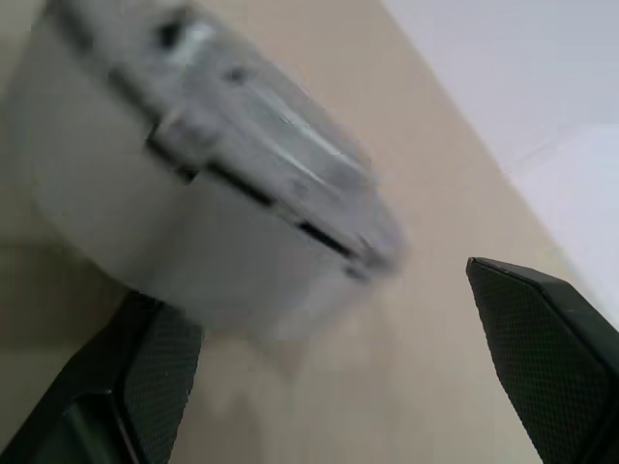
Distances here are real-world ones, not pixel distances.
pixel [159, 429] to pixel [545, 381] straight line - 3 in
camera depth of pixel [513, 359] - 3 in
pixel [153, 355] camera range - 3 in
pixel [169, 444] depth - 3 in
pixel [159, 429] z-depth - 3 in
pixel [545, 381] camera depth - 3 in
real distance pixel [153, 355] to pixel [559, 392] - 3 in
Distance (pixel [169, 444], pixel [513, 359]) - 3 in
